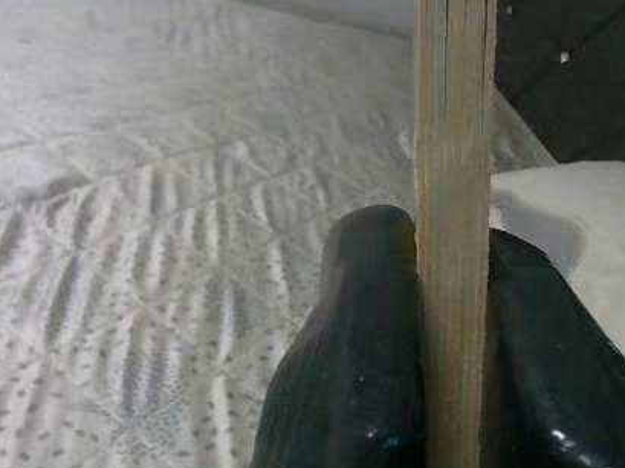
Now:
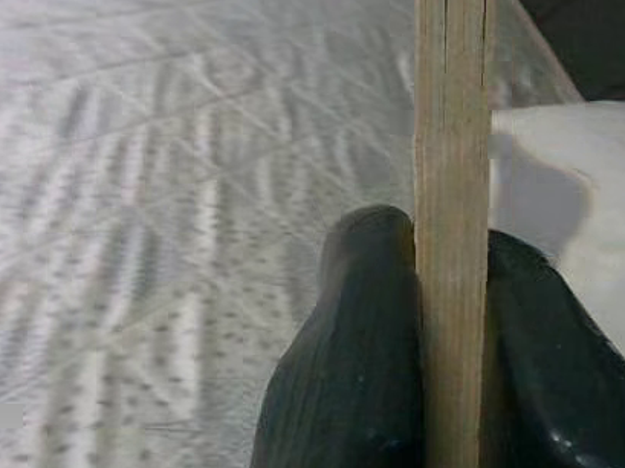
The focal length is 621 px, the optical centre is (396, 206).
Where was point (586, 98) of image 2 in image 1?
[560, 161]
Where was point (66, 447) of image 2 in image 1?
[209, 449]
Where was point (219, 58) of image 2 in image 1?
[258, 144]
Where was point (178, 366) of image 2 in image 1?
hidden
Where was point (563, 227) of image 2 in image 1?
[563, 259]
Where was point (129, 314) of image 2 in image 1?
[233, 349]
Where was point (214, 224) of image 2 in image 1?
[283, 277]
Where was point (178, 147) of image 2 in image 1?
[241, 218]
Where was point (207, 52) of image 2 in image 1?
[247, 140]
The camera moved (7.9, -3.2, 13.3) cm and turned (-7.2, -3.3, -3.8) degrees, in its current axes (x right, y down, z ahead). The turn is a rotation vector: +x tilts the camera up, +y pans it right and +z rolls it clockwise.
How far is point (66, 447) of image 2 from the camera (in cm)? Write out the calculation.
In image 1: (209, 449)
Lens distortion: small
Corrected for the turn = (209, 449) rotated by (7.2, 3.3, 3.8) degrees = (241, 349)
Shift in x = 241 - 66 = 175 px
Pixels from centre = 241 - 396 = -155 px
Depth = (focal length * move right - pixels from centre * move ahead) / shift = (621 * 7.9 - (-155) * 13.3) / 175 = (4905.9 - (-2061.5)) / 175 = 6967.4 / 175 = 39.8 cm
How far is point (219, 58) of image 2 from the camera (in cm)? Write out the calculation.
In image 1: (258, 144)
Lens distortion: small
Corrected for the turn = (258, 144) rotated by (7.2, 3.3, 3.8) degrees = (300, 57)
Shift in x = 300 - 219 = 81 px
Pixels from centre = 300 - 396 = -96 px
Depth = (focal length * move right - pixels from centre * move ahead) / shift = (621 * 7.9 - (-96) * 13.3) / 81 = (4905.9 - (-1276.8)) / 81 = 6182.7 / 81 = 76.3 cm
